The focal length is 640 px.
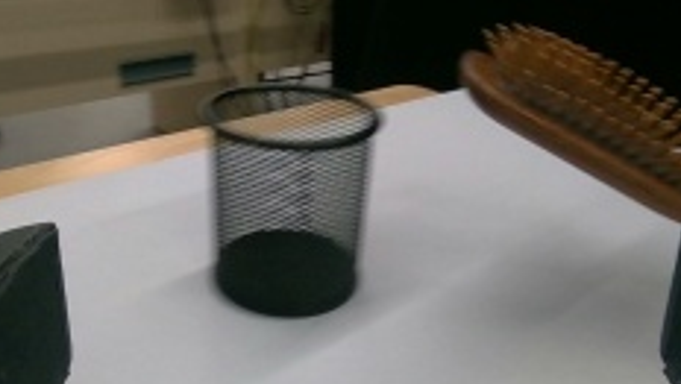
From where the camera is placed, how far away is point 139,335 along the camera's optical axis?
0.30 meters

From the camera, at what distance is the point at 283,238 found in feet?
0.99

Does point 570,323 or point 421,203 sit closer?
point 570,323

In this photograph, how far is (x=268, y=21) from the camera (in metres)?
1.74

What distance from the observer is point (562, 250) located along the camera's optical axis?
408 millimetres

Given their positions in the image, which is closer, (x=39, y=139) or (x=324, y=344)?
(x=324, y=344)

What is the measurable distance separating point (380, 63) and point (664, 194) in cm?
132.3

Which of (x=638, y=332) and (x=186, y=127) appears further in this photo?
(x=186, y=127)

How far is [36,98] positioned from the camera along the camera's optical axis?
4.628 ft

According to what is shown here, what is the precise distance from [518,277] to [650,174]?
10.4 cm

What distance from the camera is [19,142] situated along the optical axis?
198.3 cm

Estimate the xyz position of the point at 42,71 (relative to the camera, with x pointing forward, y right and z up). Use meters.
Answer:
(1.395, -0.675, 0.273)

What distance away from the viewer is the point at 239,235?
30.7 cm

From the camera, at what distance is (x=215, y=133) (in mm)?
285

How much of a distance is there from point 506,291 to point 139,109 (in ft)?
7.14

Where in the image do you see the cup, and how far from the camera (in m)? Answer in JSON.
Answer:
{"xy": [289, 197], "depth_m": 0.292}

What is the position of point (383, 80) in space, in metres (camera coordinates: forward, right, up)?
(1.610, 0.104, 0.278)

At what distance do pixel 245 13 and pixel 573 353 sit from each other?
152.2 centimetres
